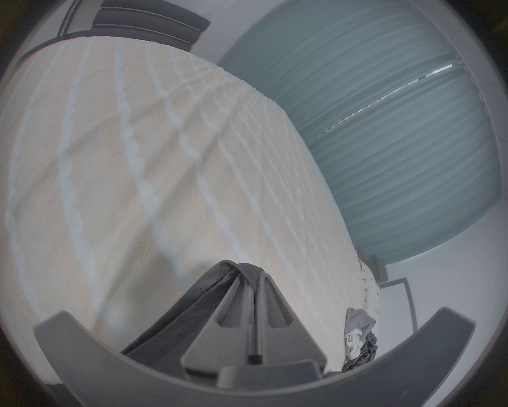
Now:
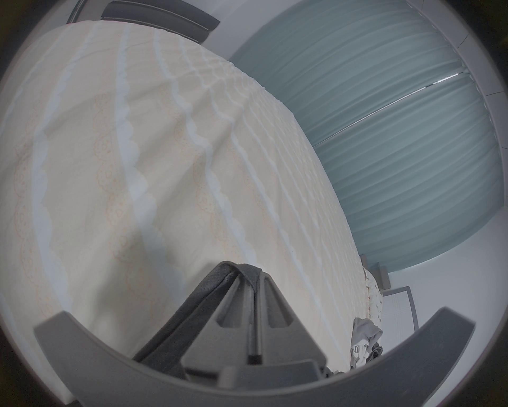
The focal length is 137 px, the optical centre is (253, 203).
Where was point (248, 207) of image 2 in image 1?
[232, 203]
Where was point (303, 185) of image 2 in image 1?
[290, 182]
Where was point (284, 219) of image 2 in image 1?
[266, 213]
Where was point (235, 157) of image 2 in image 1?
[222, 162]
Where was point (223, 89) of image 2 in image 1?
[212, 98]
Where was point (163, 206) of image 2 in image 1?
[165, 205]
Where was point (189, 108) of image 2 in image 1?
[181, 123]
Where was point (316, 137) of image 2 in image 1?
[310, 133]
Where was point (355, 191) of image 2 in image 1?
[349, 185]
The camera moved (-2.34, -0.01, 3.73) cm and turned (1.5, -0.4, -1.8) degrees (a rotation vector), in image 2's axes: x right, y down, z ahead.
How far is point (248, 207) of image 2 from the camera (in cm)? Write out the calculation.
In image 1: (232, 203)
Lens distortion: small
With the camera's turn undone = (232, 203) rotated by (-1.5, 0.4, 1.8) degrees = (233, 206)
Disparity in x = 233 - 248 = -15 px
Pixels from centre = 233 - 253 = -20 px
Depth = (focal length * move right - pixels from centre * move ahead) / disparity = (137 * (-2.34) - (-20) * 3.73) / (-15) = (-320.58 - (-74.6)) / (-15) = -245.98 / (-15) = 16.4 cm
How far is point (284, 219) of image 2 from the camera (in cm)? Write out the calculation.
In image 1: (266, 213)
Lens distortion: small
With the camera's turn undone = (266, 213) rotated by (-1.5, 0.4, 1.8) degrees = (267, 217)
Disparity in x = 267 - 284 = -17 px
Pixels from centre = 267 - 253 = 14 px
Depth = (focal length * move right - pixels from centre * move ahead) / disparity = (137 * (-2.34) - 14 * 3.73) / (-17) = (-320.58 - 52.22) / (-17) = -372.8 / (-17) = 21.9 cm
